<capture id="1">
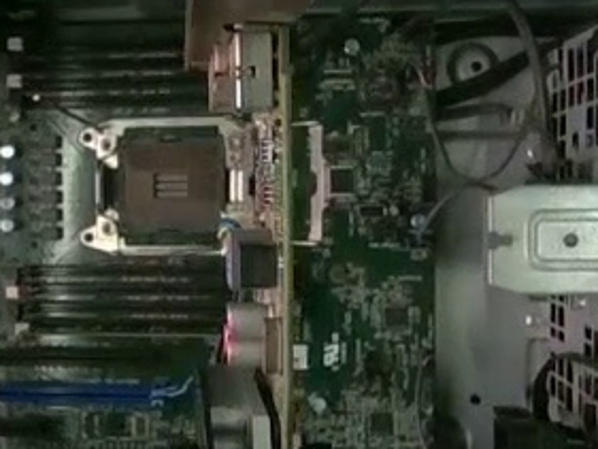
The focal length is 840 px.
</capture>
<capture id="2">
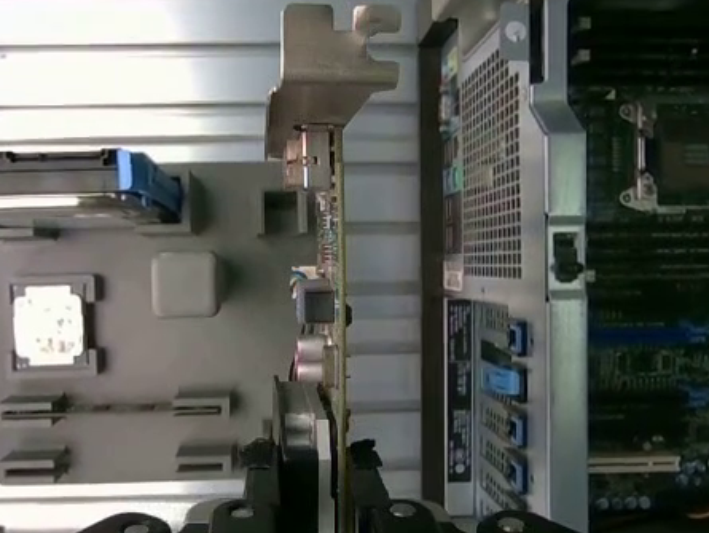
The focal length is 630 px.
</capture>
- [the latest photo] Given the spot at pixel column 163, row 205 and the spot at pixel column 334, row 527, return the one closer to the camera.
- the spot at pixel column 334, row 527
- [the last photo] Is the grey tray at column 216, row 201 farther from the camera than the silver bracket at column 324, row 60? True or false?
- true
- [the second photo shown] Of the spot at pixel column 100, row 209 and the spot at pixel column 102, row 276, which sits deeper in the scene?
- the spot at pixel column 102, row 276
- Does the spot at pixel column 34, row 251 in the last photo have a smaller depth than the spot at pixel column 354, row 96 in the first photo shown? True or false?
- true
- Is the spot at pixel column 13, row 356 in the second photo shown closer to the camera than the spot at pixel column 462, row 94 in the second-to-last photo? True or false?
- true
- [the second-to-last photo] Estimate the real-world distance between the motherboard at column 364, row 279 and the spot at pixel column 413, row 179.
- around 2.4in
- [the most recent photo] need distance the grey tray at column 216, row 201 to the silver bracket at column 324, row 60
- around 11.5in
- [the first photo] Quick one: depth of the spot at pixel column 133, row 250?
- around 18.1in
